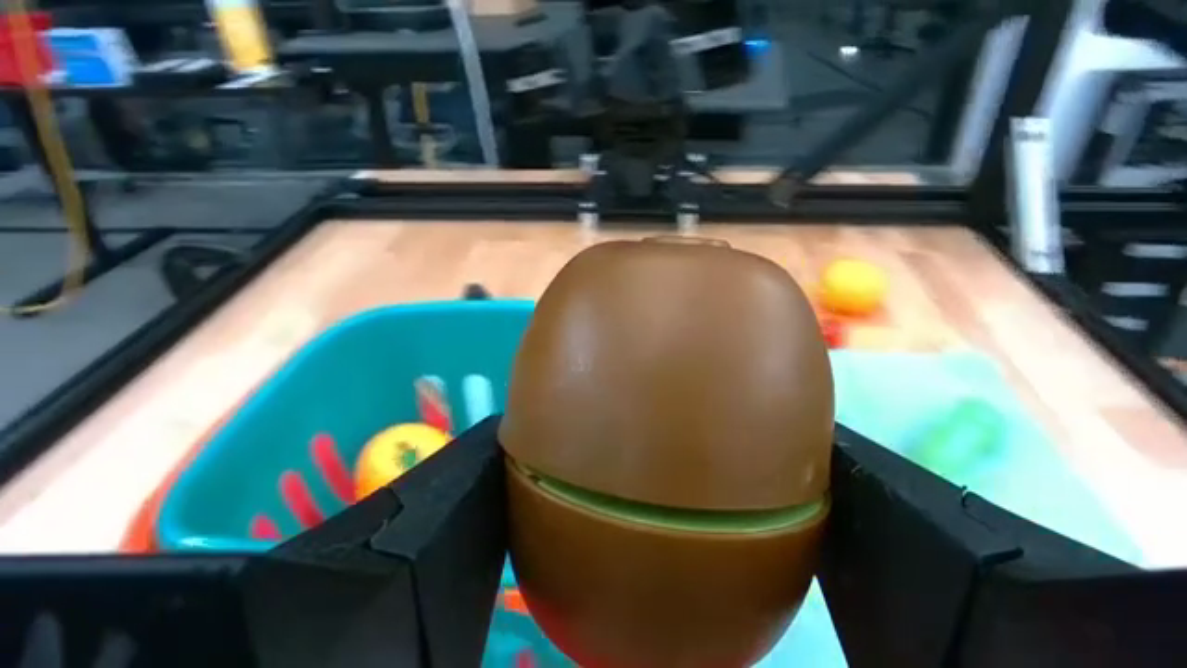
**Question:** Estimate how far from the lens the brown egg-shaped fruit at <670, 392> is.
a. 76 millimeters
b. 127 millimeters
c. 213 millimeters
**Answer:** a.

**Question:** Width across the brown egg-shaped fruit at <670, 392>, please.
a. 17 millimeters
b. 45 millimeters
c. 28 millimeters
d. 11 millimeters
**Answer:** b.

